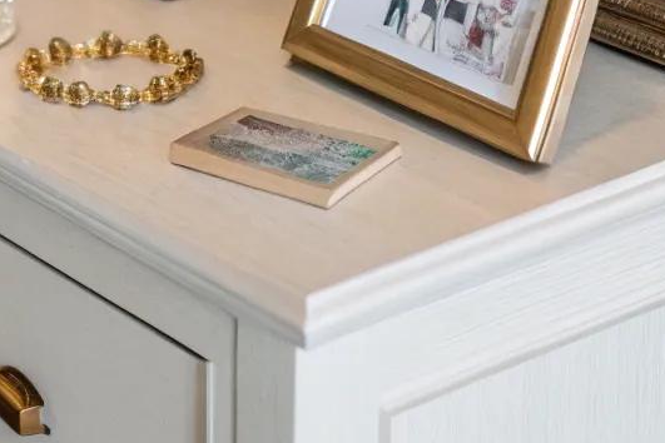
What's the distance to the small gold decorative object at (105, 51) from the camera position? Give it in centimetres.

149.2 cm

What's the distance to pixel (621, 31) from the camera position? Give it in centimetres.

145.8 cm

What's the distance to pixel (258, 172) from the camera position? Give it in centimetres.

136.4 cm

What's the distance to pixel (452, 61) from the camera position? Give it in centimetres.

141.0 cm

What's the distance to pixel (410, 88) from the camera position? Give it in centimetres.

141.9 cm

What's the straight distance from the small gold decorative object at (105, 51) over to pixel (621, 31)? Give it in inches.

9.1 in

